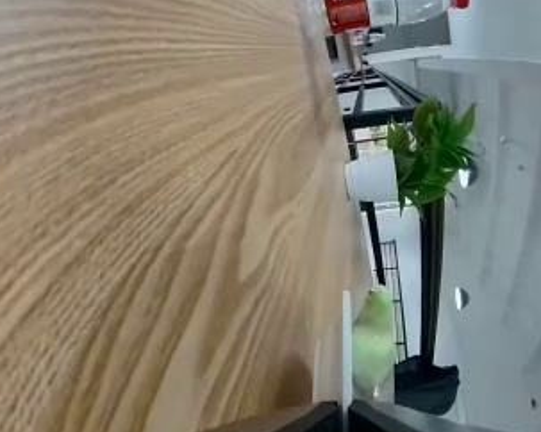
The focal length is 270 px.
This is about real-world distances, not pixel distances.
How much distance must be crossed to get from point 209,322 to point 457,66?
179.64 inches

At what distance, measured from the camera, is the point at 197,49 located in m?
0.125

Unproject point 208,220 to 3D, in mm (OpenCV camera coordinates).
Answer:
(-26, 2, 118)

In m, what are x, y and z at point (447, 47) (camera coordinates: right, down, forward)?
(2.775, -3.082, 3.777)

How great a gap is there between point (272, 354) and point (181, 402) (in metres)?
0.072

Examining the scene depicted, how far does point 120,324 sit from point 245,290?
69 mm

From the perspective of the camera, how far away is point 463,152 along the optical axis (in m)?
0.399

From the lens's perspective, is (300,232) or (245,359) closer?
(245,359)

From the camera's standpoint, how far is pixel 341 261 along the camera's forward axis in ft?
1.222

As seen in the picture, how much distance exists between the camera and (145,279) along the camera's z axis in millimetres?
82

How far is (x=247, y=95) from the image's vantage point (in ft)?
0.557

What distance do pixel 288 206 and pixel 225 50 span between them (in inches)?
4.37

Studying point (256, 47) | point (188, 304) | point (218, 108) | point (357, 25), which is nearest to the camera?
point (188, 304)

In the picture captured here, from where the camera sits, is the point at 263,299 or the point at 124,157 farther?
the point at 263,299

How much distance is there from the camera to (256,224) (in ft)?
0.515

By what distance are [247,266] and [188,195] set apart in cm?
4.9

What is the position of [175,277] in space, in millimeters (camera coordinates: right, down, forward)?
(-33, 20, 93)

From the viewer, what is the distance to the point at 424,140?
1.348 ft

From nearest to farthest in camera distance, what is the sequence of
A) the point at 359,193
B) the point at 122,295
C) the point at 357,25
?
the point at 122,295, the point at 357,25, the point at 359,193

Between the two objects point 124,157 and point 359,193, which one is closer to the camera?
point 124,157

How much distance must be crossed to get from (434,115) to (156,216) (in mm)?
472

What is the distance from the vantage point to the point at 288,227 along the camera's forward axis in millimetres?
203

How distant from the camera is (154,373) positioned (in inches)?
2.87
